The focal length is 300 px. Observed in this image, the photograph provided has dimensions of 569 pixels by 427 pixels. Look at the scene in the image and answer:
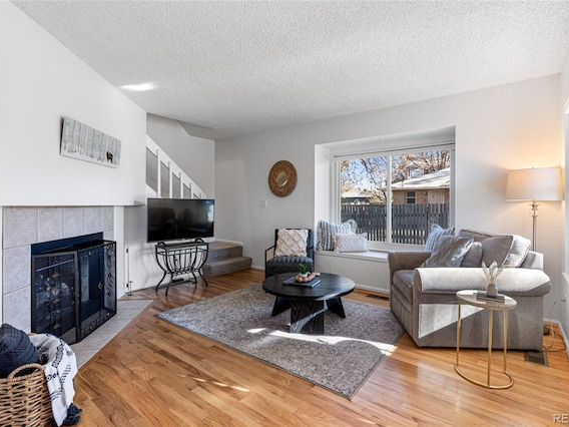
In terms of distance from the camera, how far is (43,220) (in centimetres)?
254

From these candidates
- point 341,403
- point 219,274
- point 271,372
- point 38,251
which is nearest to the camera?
point 341,403

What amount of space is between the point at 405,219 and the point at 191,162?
407 centimetres

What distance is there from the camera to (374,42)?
2.37 m

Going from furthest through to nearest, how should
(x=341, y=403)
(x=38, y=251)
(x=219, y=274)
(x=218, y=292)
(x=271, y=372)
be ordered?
(x=219, y=274) → (x=218, y=292) → (x=38, y=251) → (x=271, y=372) → (x=341, y=403)

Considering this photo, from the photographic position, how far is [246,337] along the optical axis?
8.66 ft

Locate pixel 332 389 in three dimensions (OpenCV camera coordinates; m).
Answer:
(0.31, 1.12, 1.86)

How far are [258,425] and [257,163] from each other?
14.0ft

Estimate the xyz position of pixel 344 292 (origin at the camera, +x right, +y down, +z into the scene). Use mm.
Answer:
(549, 719, 2679)

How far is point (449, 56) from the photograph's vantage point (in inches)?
100

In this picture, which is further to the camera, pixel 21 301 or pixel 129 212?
pixel 129 212

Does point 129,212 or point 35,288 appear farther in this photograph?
point 129,212

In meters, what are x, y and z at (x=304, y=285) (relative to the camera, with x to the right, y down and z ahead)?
(0.19, 0.69, 2.86)

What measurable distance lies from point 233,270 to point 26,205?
325 cm

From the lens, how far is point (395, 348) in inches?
94.0

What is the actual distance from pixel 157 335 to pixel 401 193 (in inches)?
139

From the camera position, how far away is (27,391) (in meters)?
1.59

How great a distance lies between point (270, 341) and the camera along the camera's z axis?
8.36 feet

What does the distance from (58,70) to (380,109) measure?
3.47 meters

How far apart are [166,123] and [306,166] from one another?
2.74m

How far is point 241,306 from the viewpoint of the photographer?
3.44 m

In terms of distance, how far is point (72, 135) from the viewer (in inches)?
104
